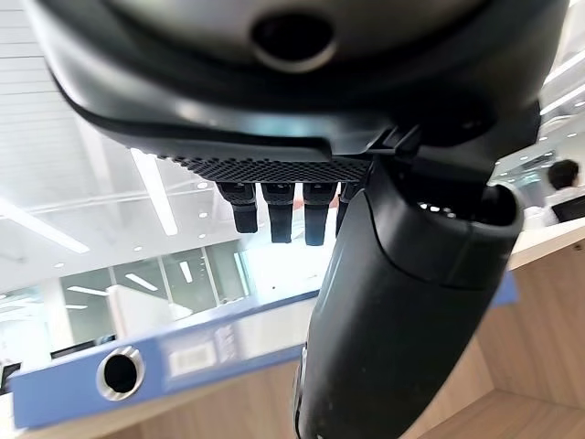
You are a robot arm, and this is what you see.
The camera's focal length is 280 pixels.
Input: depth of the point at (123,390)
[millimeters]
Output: ~170 mm
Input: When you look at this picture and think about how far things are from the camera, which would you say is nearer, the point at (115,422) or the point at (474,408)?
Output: the point at (115,422)
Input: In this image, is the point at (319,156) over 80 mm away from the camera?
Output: no
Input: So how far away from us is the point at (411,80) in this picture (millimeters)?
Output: ~46 mm
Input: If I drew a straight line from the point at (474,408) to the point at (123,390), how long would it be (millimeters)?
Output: ~661 mm
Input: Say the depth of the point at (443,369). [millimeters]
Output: ~63 mm
